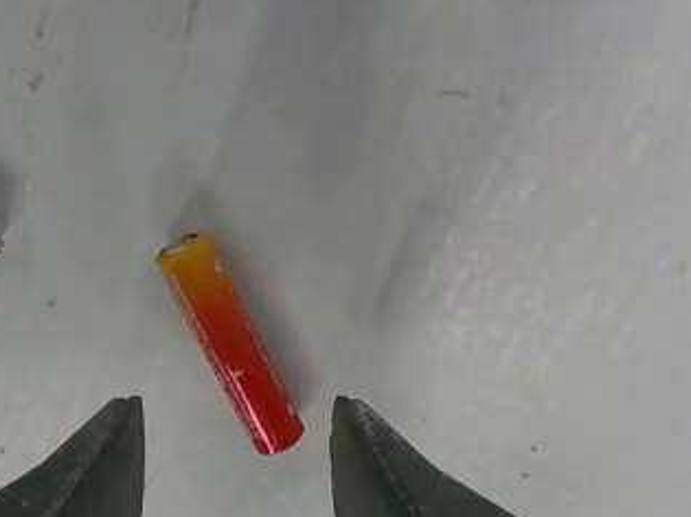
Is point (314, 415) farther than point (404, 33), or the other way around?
point (314, 415)

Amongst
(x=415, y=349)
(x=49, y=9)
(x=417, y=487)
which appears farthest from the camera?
(x=415, y=349)

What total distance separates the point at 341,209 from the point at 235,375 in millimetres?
35

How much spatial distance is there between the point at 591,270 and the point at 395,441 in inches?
2.30

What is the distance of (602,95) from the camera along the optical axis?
150 millimetres

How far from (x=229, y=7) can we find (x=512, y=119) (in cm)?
5.1

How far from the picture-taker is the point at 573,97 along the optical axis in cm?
15.0

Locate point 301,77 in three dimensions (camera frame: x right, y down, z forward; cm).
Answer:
(-0.8, -3.0, 14.6)

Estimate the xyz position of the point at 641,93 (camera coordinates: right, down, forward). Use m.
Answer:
(0.048, -0.027, 0.150)

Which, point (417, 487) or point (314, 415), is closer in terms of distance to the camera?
point (417, 487)

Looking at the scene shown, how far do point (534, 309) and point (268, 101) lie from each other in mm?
61

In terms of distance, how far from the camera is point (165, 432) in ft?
0.54

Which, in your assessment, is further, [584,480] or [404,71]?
[584,480]

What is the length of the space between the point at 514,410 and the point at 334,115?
66 mm

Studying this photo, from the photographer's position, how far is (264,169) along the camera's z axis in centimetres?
15.0

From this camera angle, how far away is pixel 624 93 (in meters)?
0.15

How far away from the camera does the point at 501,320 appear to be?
0.16 m

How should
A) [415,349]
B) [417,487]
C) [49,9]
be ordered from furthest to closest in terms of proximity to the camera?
[415,349]
[49,9]
[417,487]

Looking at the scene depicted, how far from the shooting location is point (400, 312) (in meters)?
0.16

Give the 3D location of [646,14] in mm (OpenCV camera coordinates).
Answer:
(48, -39, 146)

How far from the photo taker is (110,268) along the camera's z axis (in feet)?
0.50

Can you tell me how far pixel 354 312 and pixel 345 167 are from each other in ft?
0.09

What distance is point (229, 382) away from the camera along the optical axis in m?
0.15
